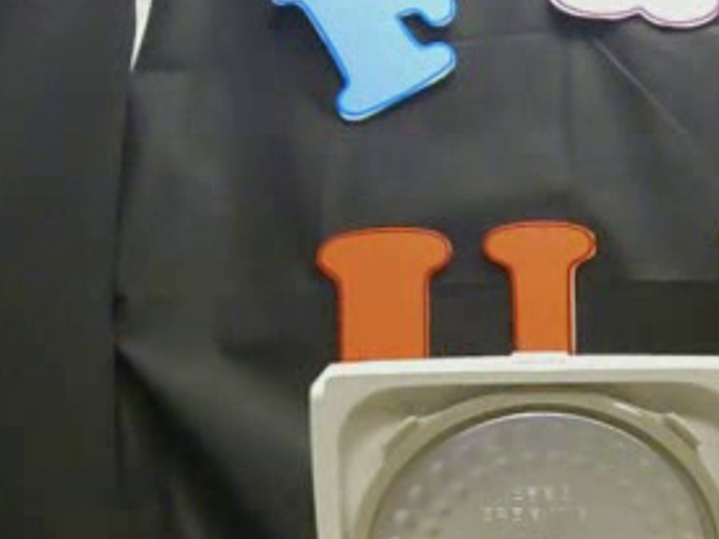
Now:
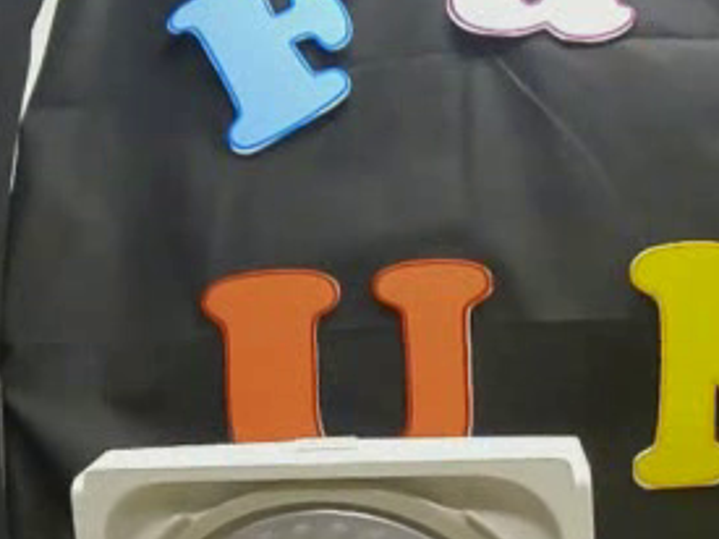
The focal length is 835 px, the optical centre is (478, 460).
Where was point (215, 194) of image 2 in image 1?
[326, 157]
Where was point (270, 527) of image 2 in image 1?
[494, 427]
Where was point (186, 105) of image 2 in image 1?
[294, 73]
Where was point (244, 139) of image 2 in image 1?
[353, 106]
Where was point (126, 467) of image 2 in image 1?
[361, 373]
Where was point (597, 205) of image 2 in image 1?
[689, 176]
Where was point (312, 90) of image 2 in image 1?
[418, 62]
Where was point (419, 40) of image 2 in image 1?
[518, 19]
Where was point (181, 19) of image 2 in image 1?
out of view
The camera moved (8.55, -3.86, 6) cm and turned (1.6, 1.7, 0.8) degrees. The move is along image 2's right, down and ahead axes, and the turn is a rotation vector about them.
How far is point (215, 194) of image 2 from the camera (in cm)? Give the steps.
Match in image 1: (326, 157)
Lens distortion: too large to triangulate
Estimated depth: about 90.3 cm
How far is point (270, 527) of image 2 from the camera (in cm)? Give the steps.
Match in image 1: (494, 427)
Lens distortion: too large to triangulate
Estimated depth: about 35.2 cm
